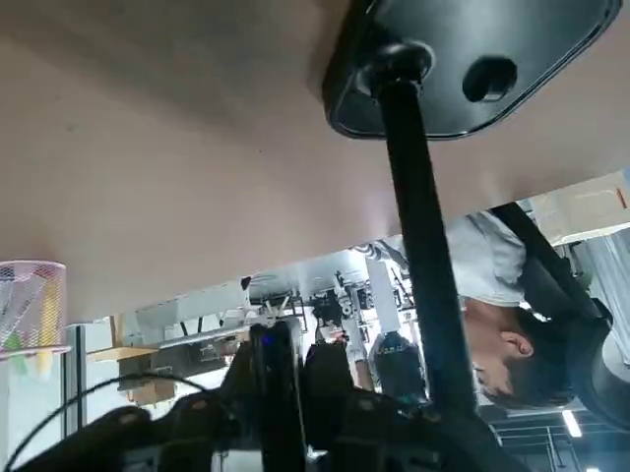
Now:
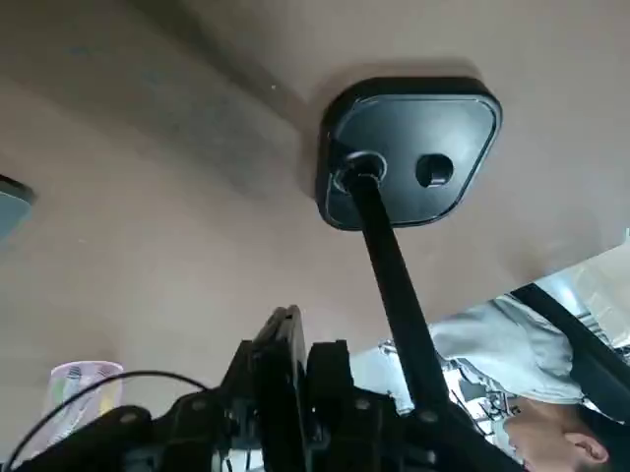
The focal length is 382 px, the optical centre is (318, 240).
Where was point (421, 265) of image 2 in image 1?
hidden
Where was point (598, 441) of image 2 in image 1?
[527, 339]
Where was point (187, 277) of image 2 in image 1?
[142, 181]
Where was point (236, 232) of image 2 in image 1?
[210, 132]
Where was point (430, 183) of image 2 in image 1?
[483, 98]
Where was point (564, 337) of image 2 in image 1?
[523, 249]
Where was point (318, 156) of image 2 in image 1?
[341, 41]
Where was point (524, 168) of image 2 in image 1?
[578, 83]
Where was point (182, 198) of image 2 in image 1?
[134, 81]
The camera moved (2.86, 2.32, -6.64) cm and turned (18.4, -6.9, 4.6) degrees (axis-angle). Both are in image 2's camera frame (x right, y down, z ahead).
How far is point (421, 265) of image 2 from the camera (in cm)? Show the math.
Same point in image 1: hidden, so can't triangulate
Depth by eye ≈ 44.2 cm
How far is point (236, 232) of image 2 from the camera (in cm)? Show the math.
Same point in image 1: (210, 132)
Lens distortion: small
Without the rotation = (210, 132) rotated by (-18.4, 6.9, -4.6) degrees = (258, 265)
Disparity in y = 265 - 232 = 33 px
Pixels from centre = 265 - 240 = 25 px
Depth = (focal length · move down - pixels from centre · move ahead) / disparity = (382 · 2.32 - 25 · (-6.64)) / 33 = (886.24 - (-166)) / 33 = 1052.24 / 33 = 31.9 cm
